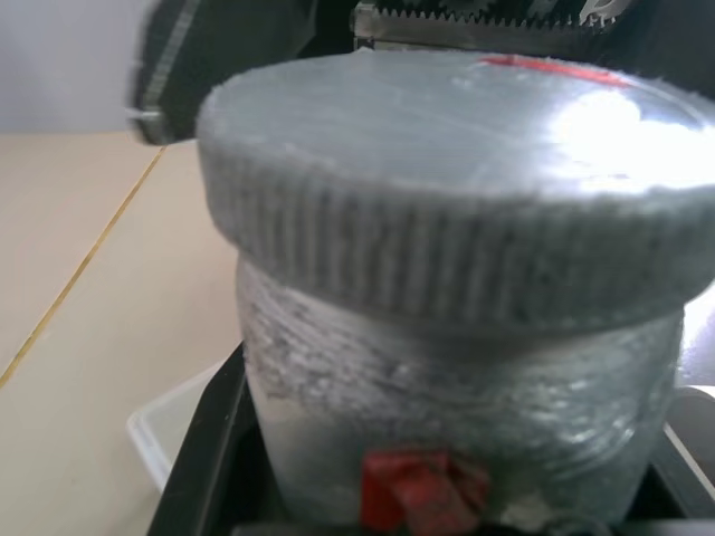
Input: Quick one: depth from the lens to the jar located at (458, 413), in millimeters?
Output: 54
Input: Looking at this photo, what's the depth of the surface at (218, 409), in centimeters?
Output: 6.6
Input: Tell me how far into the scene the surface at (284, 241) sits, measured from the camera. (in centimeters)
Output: 5.2
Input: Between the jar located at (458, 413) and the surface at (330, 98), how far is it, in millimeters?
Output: 45
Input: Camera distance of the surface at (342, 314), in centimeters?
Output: 5.4
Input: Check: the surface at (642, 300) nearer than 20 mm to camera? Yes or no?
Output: no
